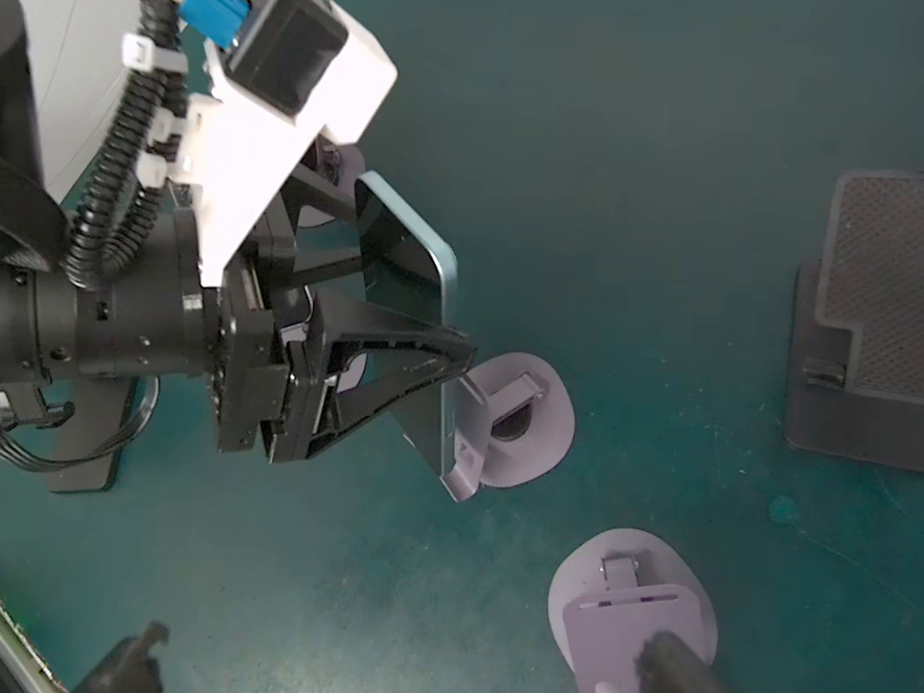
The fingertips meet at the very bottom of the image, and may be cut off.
Input: Fingertips to the phone at (405, 255): how far? A rough figure will do. Write numbers in words.
Output: eighteen centimetres
